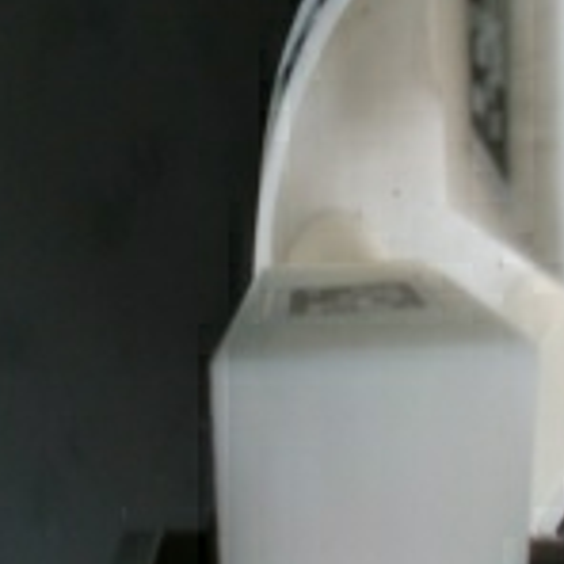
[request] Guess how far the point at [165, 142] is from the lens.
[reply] About 15.4 cm.
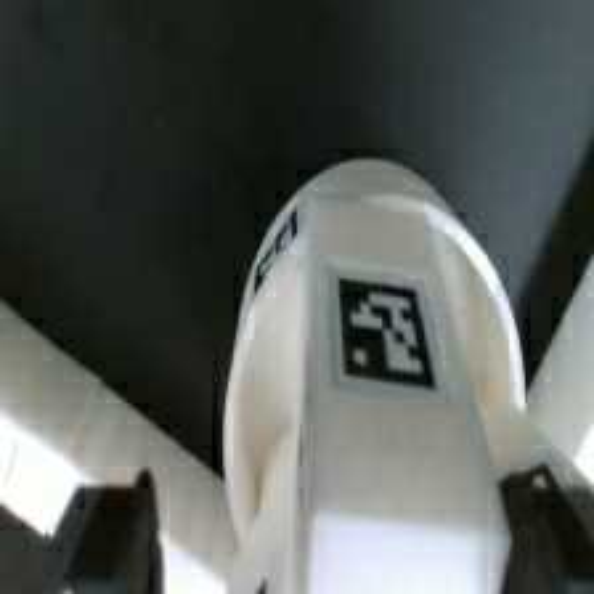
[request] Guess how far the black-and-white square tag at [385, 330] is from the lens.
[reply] About 9.8 cm.
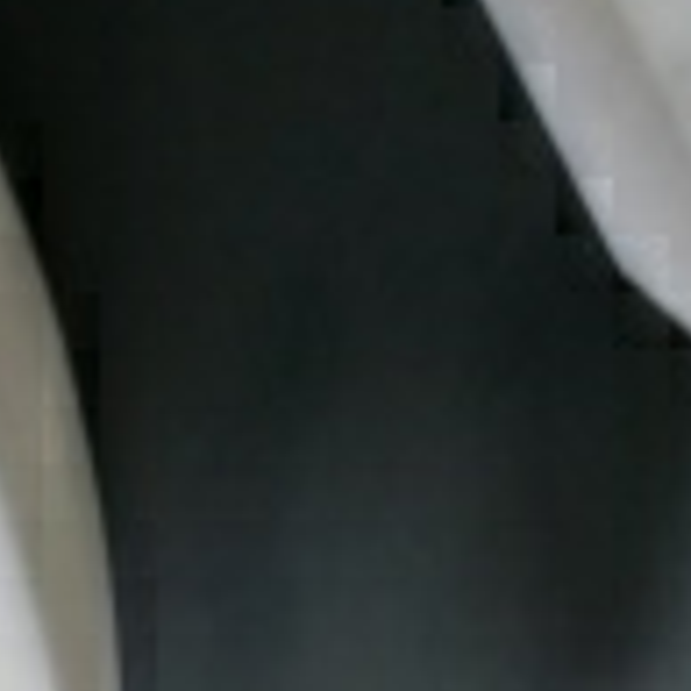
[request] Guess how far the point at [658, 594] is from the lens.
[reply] About 10.6 cm.
